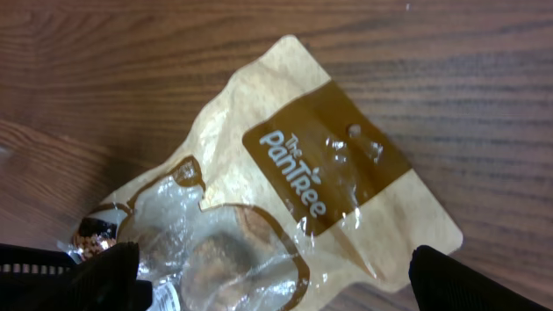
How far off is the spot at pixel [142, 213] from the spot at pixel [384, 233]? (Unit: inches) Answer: 6 in
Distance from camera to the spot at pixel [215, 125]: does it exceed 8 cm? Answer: yes
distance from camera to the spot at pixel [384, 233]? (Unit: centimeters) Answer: 15 cm
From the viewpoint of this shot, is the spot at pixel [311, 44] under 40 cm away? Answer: yes
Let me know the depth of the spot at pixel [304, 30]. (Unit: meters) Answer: 0.18 m
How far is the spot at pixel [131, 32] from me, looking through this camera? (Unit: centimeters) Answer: 24 cm
